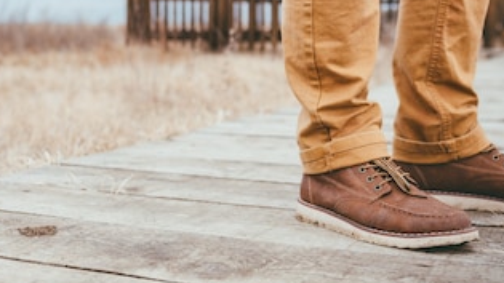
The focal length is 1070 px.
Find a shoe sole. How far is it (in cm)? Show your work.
Pixel: (383, 235)
Edges: (296, 216), (479, 237)
Size in the image = √((479 - 296)² + (237 - 216)²) = 184 px
True size ≈ 24.9 cm
Distance from the camera = focal length · true size / size in the image = 1070 · 24.9 / 184 = 144.8 cm
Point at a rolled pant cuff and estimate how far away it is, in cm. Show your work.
Pixel: (439, 149)
Edges: (392, 154), (488, 143)
Size in the image = √((488 - 392)² + (154 - 143)²) = 97 px
True size ≈ 15.1 cm
Distance from the camera = focal length · true size / size in the image = 1070 · 15.1 / 97 = 166.6 cm
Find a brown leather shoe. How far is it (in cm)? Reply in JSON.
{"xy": [498, 186], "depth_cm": 161.4}
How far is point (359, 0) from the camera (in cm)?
149.1
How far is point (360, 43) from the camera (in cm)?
149.9
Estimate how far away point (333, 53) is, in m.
1.49
